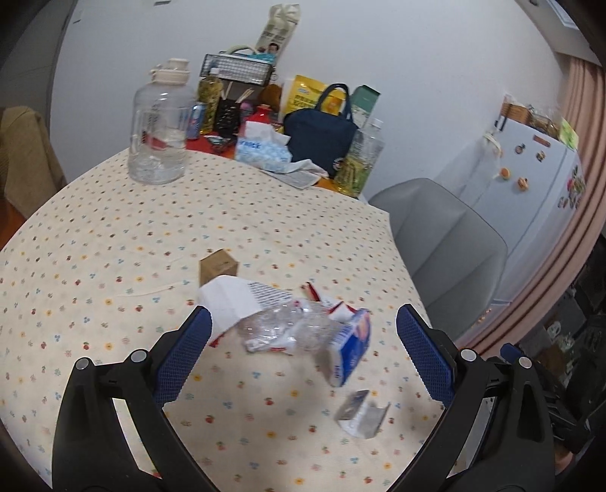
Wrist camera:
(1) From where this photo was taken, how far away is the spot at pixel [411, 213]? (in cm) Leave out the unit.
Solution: 65
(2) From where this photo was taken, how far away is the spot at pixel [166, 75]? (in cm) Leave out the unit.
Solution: 25
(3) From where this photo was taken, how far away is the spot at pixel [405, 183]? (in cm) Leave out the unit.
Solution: 67
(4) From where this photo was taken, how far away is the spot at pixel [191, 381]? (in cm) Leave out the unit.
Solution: 15
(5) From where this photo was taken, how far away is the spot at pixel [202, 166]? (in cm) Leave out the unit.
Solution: 46
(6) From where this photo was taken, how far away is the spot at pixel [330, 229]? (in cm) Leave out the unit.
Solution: 44
